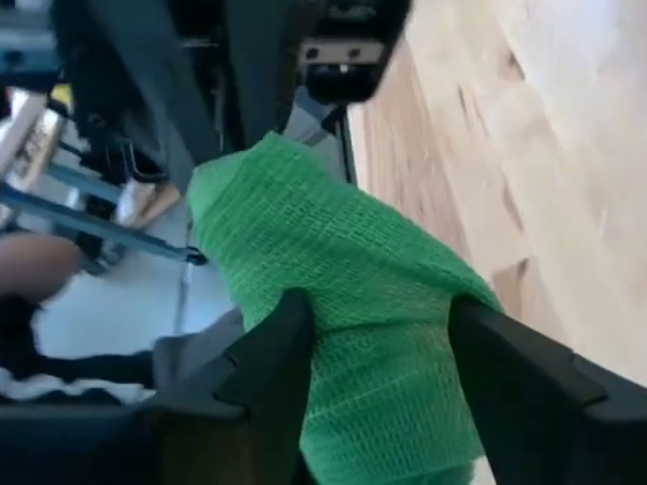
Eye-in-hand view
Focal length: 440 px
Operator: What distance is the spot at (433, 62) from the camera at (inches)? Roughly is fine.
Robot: About 17 in.
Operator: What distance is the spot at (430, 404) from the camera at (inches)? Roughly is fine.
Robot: About 4 in.
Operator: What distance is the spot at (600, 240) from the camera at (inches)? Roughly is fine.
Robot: About 10 in.
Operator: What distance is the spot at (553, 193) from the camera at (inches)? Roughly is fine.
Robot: About 11 in.
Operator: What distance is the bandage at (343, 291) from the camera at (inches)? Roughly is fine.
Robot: About 4 in.
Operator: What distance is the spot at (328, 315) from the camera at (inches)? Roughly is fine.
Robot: About 4 in.
